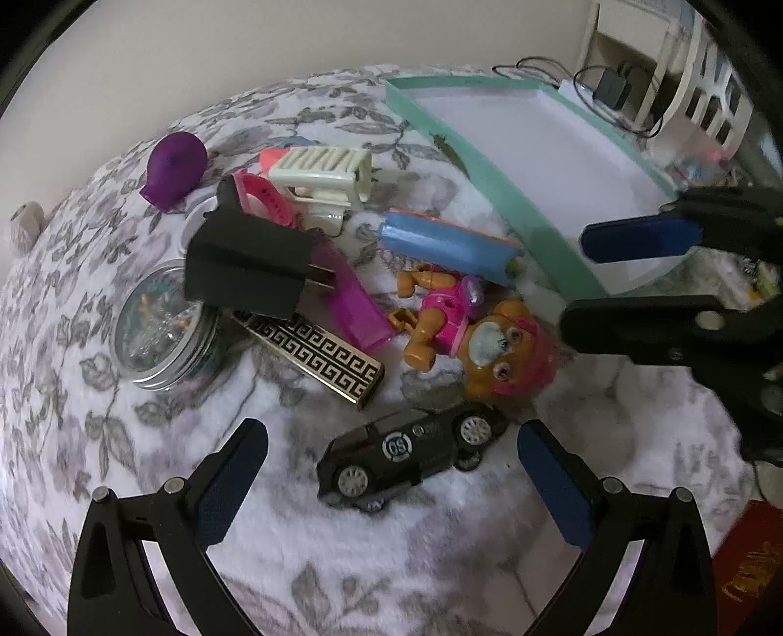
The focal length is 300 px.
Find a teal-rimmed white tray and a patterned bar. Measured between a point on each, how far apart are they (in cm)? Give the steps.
Teal-rimmed white tray: pixel (495, 191), depth ≈ 16.7 cm
Patterned bar: pixel (318, 360), depth ≈ 12.2 cm
Gap in the image plane ≈ 13.9 cm
Depth gap = 16.7 - 12.2 = 4.5 cm
Total distance = √(gap in the image plane² + depth gap²) = √(13.9² + 4.5²) = 14.6 cm
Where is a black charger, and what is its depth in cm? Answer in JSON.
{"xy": [250, 267], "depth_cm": 10.1}
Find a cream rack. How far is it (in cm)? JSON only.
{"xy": [326, 179], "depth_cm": 13.1}
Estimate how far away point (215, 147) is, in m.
0.229
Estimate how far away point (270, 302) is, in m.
0.115
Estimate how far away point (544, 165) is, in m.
0.203
